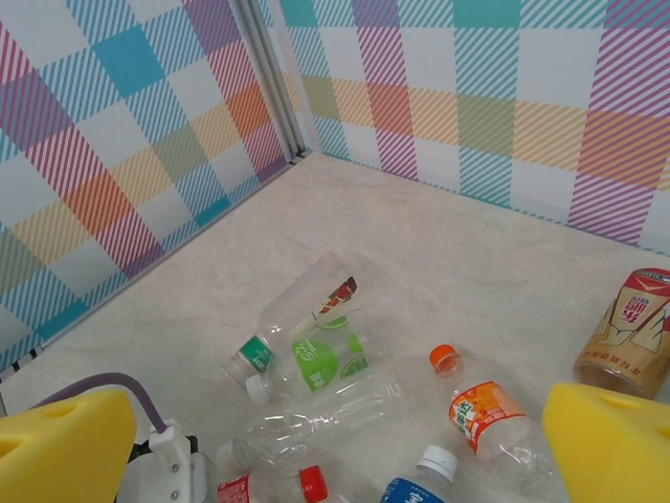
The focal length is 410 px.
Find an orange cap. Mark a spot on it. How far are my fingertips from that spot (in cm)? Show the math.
Where the fingertips would meet: pixel (336, 408), depth: about 9.3 cm
Orange cap: pixel (445, 350), depth: about 44.6 cm
Forward = object depth - fingertip depth = 44.6 - 9.3 = 35.3 cm
Right of the fingertips: about 12.4 cm
Down from the fingertips: about 7.1 cm
Total distance = sqrt(forward^2 + right^2 + down^2) = sqrt(35.3^2 + 12.4^2 + 7.1^2) = 38.1 cm
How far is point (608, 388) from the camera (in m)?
0.369
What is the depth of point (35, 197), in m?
0.647
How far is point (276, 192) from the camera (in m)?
0.824
